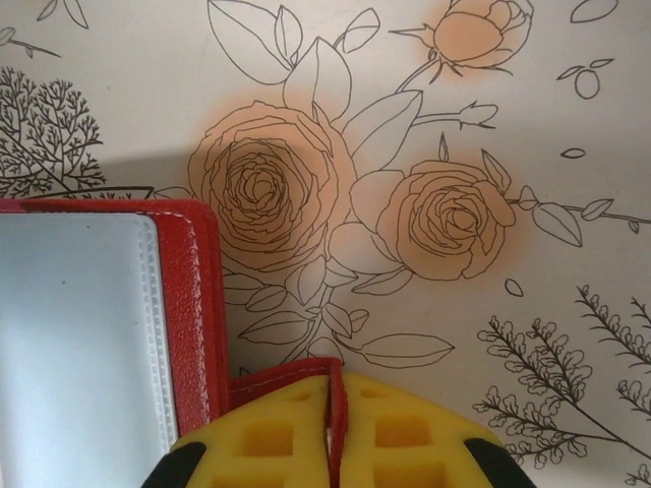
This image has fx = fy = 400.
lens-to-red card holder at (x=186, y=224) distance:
72 millimeters.
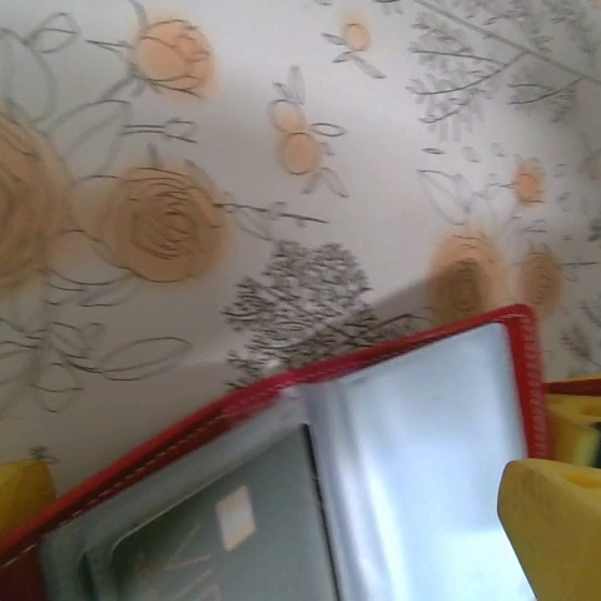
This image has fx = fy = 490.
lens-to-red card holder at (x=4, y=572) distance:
74 millimeters.
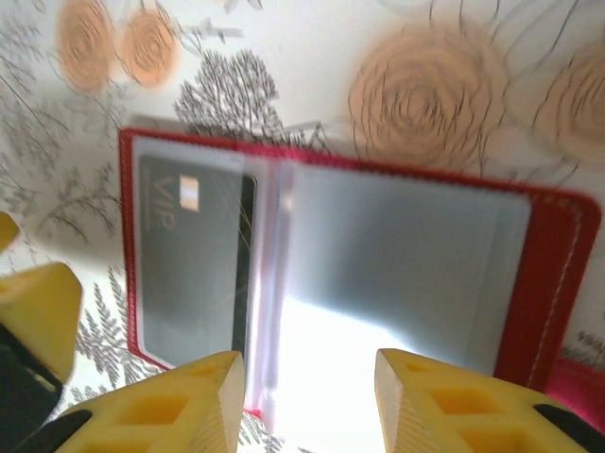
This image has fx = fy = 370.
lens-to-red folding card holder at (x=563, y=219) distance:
84 millimeters.
